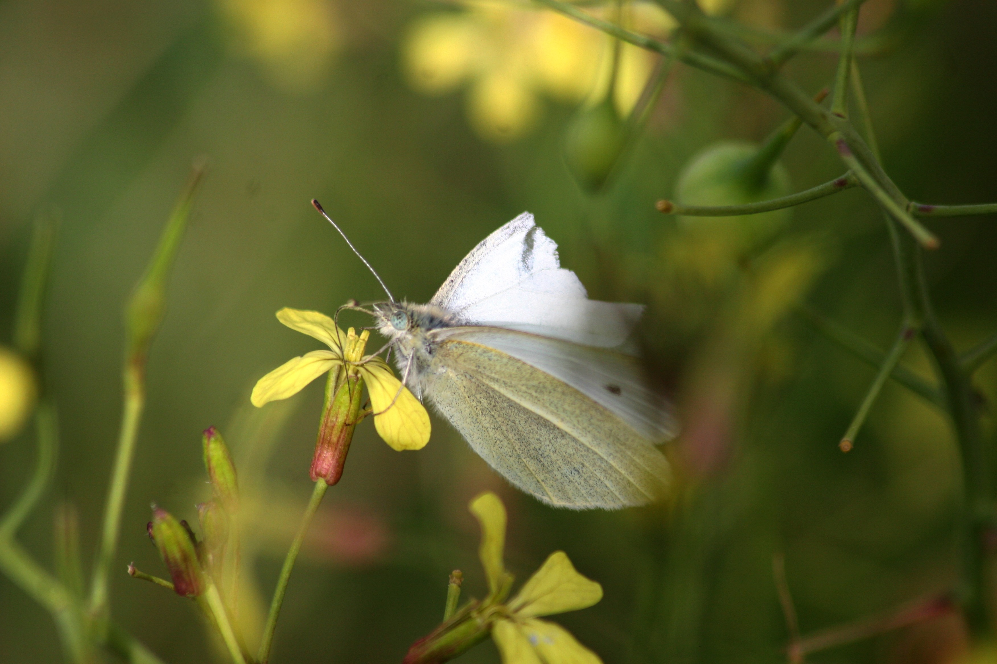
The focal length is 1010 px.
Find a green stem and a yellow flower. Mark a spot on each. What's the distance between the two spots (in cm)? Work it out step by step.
Green stem: pixel (962, 430), depth ~ 9.5 cm
Yellow flower: pixel (372, 368), depth ~ 10.3 cm
Offset in the image plane ~ 5.7 cm
Depth offset = 10.3 - 9.5 = 0.8 cm
Distance = sqrt(offset in the image plane**2 + depth offset**2) = sqrt(5.7**2 + 0.8**2) = 5.8 cm
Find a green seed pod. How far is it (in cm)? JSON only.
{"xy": [734, 189], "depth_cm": 10.5}
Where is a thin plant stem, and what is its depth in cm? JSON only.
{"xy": [133, 385], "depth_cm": 10.4}
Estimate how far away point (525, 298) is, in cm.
10.7
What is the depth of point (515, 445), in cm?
11.4
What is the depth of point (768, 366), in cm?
13.5
